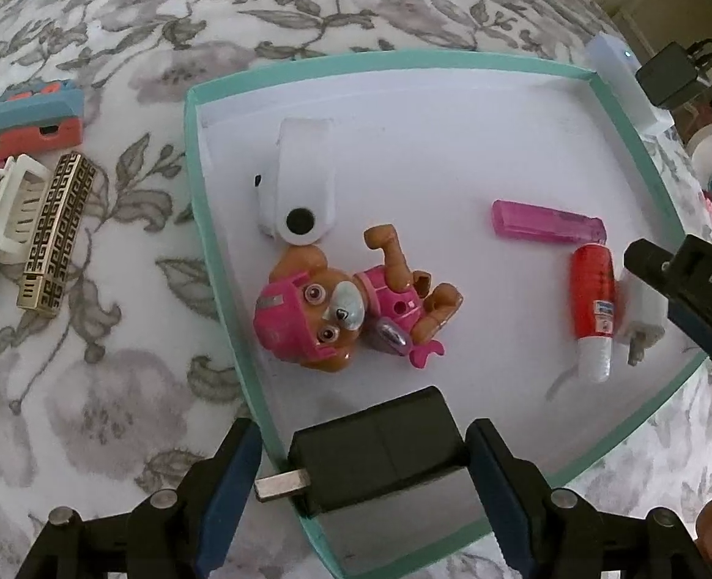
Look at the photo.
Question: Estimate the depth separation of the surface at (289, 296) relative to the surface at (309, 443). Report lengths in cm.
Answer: ~2.2 cm

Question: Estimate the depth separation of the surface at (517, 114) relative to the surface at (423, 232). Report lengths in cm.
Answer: ~3.6 cm

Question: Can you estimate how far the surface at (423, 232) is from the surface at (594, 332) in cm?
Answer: ~10.3 cm

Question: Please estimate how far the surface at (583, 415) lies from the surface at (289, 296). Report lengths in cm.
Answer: ~16.9 cm

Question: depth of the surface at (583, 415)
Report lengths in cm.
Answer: ~17.2 cm

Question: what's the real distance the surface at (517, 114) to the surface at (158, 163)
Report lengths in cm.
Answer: ~21.9 cm

